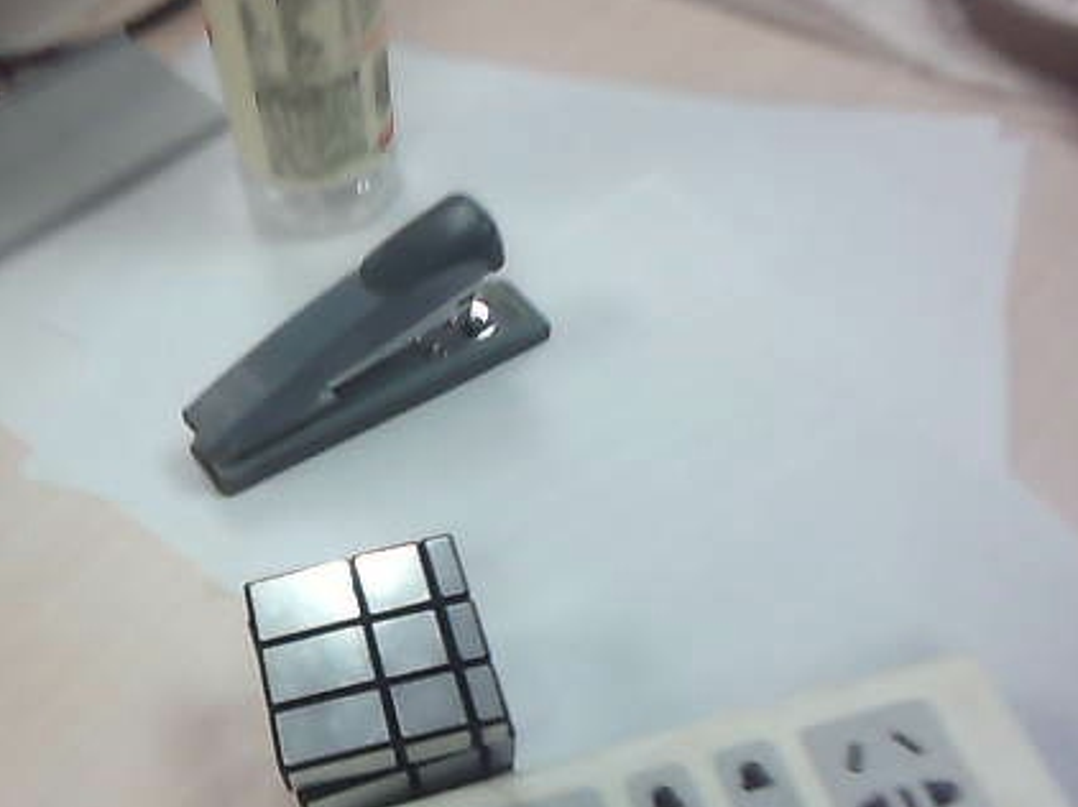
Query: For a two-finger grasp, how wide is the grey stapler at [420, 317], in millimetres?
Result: 49 mm.
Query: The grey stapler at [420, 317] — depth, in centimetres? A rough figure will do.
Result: 39 cm.
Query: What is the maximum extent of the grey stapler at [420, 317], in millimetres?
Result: 116 mm.
